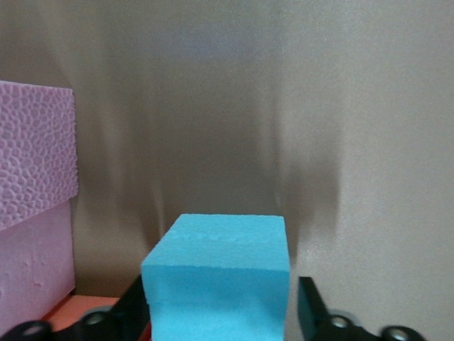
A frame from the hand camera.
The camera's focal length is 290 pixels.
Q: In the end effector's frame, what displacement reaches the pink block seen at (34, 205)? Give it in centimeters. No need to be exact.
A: 9 cm left / 5 cm up / 2 cm back
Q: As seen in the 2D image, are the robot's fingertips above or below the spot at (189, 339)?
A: above
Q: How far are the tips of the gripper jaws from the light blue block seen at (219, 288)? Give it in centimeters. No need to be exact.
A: roughly 6 cm
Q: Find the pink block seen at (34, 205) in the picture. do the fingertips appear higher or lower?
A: lower
